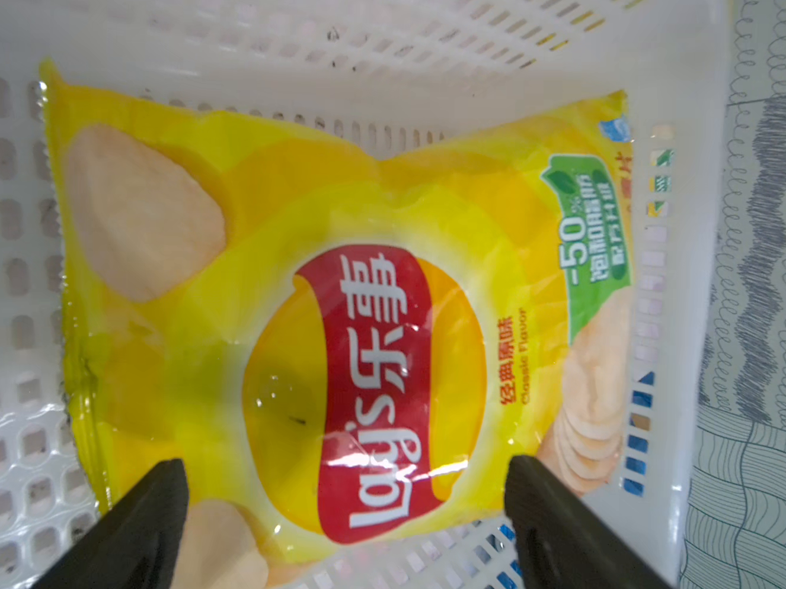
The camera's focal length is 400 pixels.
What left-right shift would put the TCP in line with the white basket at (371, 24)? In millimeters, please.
Right by 8 millimetres.
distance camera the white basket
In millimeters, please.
Approx. 134 millimetres.
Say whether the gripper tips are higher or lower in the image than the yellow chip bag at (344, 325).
Lower.
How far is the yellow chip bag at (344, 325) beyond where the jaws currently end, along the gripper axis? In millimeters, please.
Approx. 22 millimetres.
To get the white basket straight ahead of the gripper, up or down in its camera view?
Up.
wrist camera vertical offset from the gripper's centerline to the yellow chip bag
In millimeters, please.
Up by 27 millimetres.
